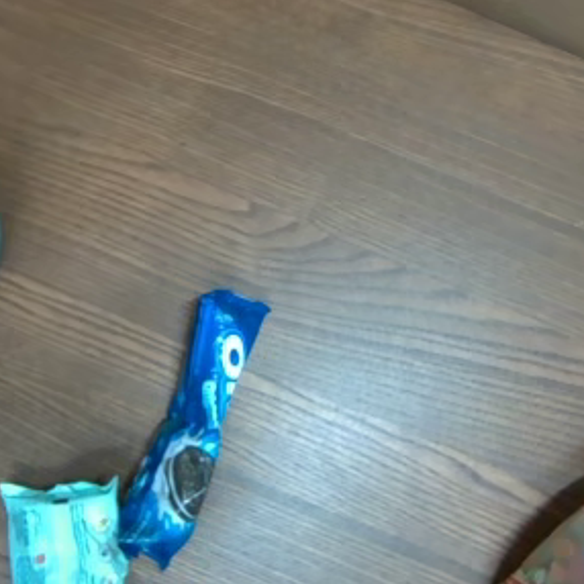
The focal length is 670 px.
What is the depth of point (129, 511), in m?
0.43
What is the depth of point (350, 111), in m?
0.56
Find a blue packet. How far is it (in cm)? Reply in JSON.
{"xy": [168, 489], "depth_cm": 43.6}
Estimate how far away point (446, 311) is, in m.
0.53
